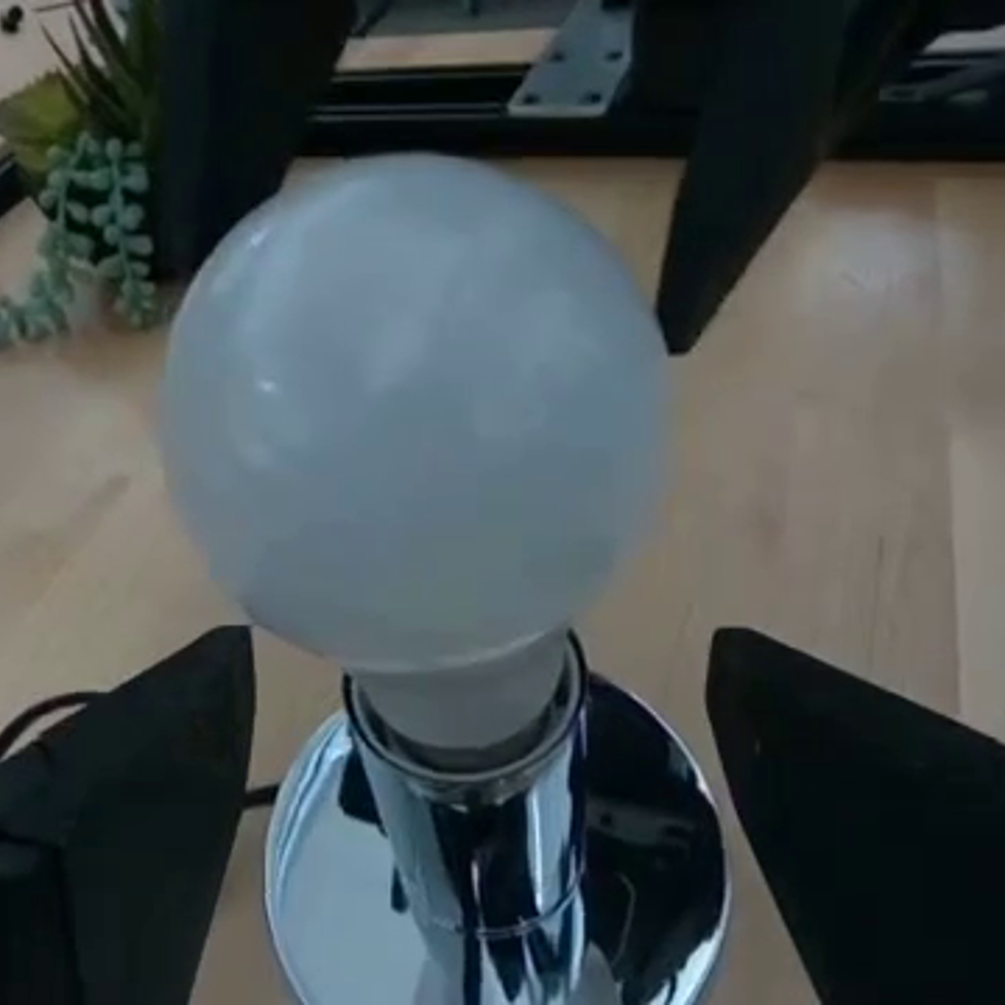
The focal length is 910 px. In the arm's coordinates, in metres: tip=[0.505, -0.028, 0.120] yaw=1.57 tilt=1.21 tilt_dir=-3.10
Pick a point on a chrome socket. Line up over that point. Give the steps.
Chrome socket: pixel (456, 822)
Going straight down, the gripper lands at: (479, 668)
Gap right in the image ≈ -0.006 m
Gap up in the image ≈ 0.009 m, after correcting for the viewing angle (in raw pixels, the point is below the landing spot)
Image right, in the arm's axes = (cos(yaw), sin(yaw)) = (cos(1.57), sin(1.57)) = (0.001, 1.000)
Image up, in the arm's axes = (-sin(yaw), cos(yaw)) = (-1.000, 0.001)
Move = gap right × image right + gap up × image up = -0.006 × (0.001, 1.000) + 0.009 × (-1.000, 0.001) = (-0.009, -0.006) m
Target = tip + move = (0.505, -0.028) + (-0.009, -0.006) = (0.496, -0.034) m
Distance to move = √((-0.009)² + (-0.006)²) = 0.011 m
Already lined up (within 0.02 m)? 0.011 < 0.02, so yes
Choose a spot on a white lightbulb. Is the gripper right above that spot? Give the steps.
White lightbulb: pixel (417, 420)
Going straight down, the gripper lands at: (479, 668)
Gap right in the image ≈ -0.003 m
Gap up in the image ≈ -0.003 m
Image right, in the arm's axes = (cos(yaw), sin(yaw)) = (cos(1.57), sin(1.57)) = (0.001, 1.000)
Image up, in the arm's axes = (-sin(yaw), cos(yaw)) = (-1.000, 0.001)
Move = gap right × image right + gap up × image up = -0.003 × (0.001, 1.000) + (-0.003) × (-1.000, 0.001) = (0.003, -0.003) m
Target = tip + move = (0.505, -0.028) + (0.003, -0.003) = (0.508, -0.031) m
Distance to move = √(0.003² + (-0.003)²) = 0.004 m
Lined up (within 0.02 m)? 0.004 < 0.02, so yes
